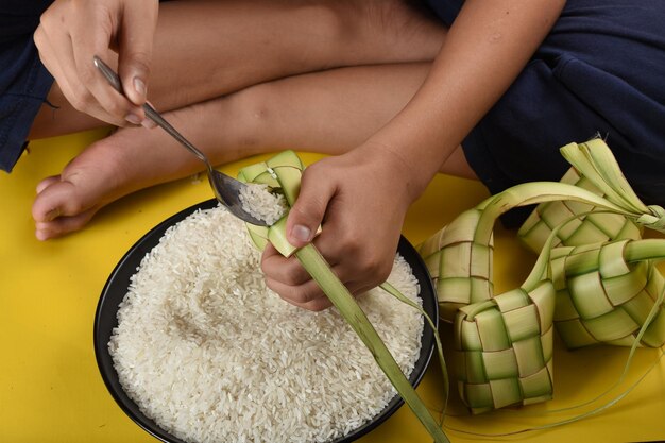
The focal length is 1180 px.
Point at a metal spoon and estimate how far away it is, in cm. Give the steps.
Pixel: (215, 177)
Endpoints: (96, 56), (261, 224)
Apparent size = √((261 − 96)² + (224 − 56)²) = 235 px
Physical size ≈ 16.3 cm
Distance = focal length × physical size / apparent size = 1180 × 16.3 / 235 = 81.8 cm
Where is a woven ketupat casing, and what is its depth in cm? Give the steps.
Pixel: (506, 348)
Endpoints: (481, 411), (544, 280)
Apparent size = √((544 − 481)² + (411 − 280)²) = 145 px
Physical size ≈ 10.7 cm
Distance = focal length × physical size / apparent size = 1180 × 10.7 / 145 = 87.1 cm
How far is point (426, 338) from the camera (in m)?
0.867
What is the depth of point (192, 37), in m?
1.036
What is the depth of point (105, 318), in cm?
88.5
